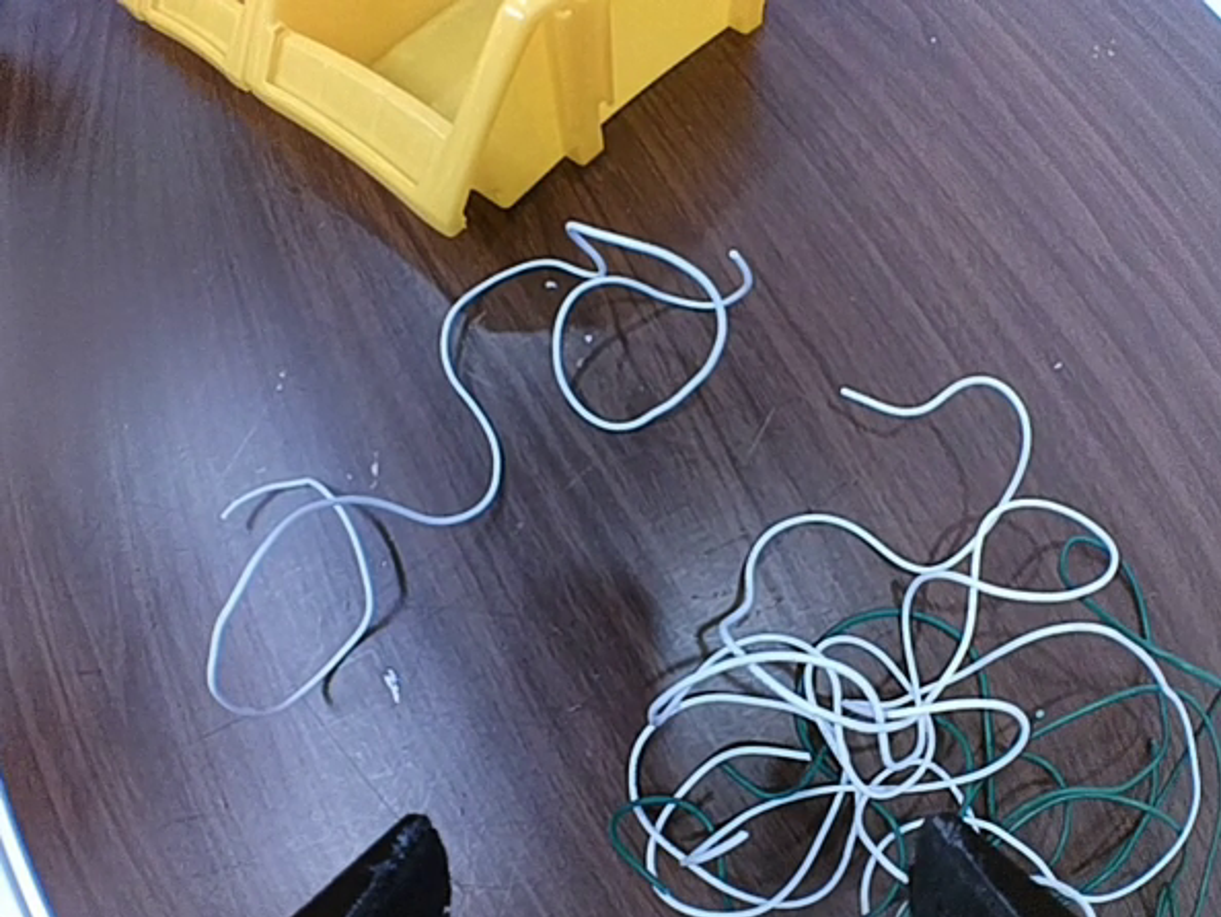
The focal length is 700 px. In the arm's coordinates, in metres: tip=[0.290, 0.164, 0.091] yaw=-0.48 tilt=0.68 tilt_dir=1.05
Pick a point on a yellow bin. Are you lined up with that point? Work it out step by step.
Yellow bin: at (527, 70)
Where the gripper would land if it went straight down: (669, 781)
Gap right in the image: about -0.035 m
Gap up in the image: about 0.173 m
Image right, in the arm's axes = (cos(yaw), sin(yaw)) = (cos(-0.48), sin(-0.48)) = (0.887, -0.462)
Image up, in the arm's axes = (-sin(yaw), cos(yaw)) = (0.462, 0.887)
Move = gap right * image right + gap up * image up = -0.035 * (0.887, -0.462) + 0.173 * (0.462, 0.887) = (0.049, 0.170) m
Goal = tip + move = (0.290, 0.164) + (0.049, 0.170) = (0.339, 0.334) m
Distance to move = sqrt(0.049^2 + 0.170^2) = 0.177 m
Lined up (within 0.02 m)? 0.177 >= 0.02, so no
